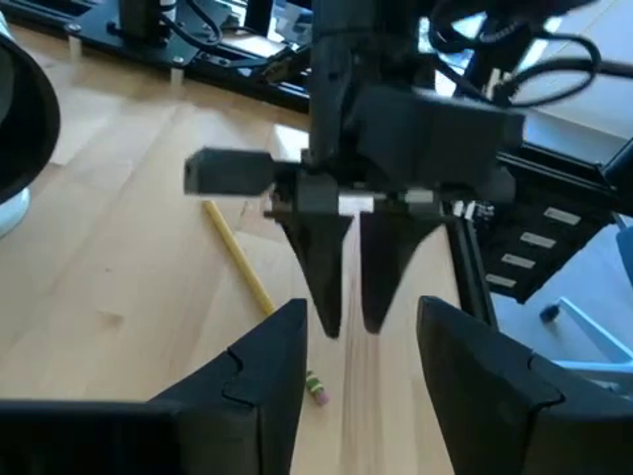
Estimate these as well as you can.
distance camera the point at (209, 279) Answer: about 29.5 centimetres
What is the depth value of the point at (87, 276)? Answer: about 26.8 centimetres
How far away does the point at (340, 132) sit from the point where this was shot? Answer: about 20.7 centimetres
